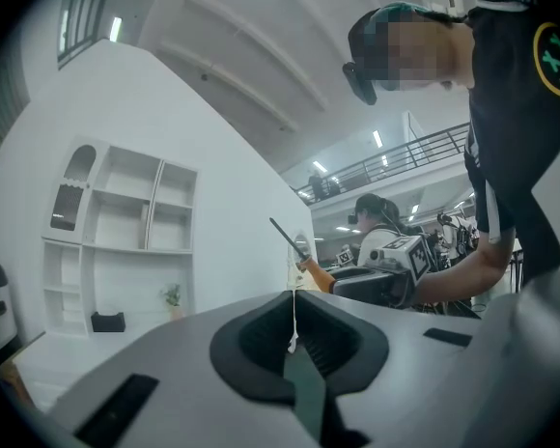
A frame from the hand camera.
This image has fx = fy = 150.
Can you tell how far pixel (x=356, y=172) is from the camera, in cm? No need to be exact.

440 centimetres

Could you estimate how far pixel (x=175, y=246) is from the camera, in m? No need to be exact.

1.05 metres

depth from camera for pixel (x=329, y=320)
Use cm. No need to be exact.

7 centimetres

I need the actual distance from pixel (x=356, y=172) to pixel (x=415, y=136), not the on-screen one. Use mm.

2561 millimetres

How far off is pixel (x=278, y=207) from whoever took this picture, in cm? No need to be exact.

225 centimetres

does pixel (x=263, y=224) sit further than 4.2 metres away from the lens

no

